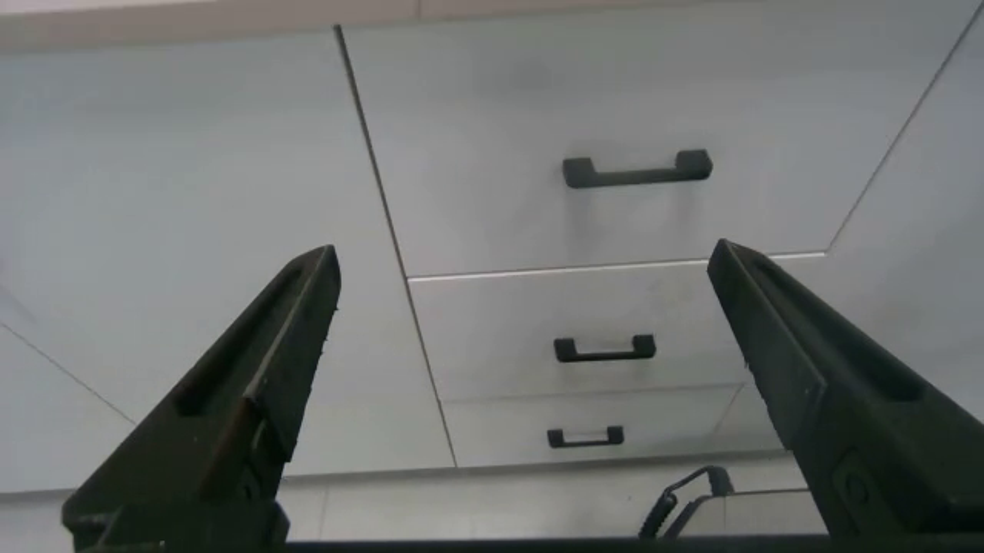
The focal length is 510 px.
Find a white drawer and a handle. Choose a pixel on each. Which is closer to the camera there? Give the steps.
White drawer: at (777, 83), depth ≈ 32.7 cm
Handle: at (692, 168), depth ≈ 36.4 cm
Comparison: 32.7 < 36.4
Answer: white drawer
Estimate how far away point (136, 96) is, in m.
0.311
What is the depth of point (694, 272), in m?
0.464
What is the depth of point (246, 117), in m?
0.326
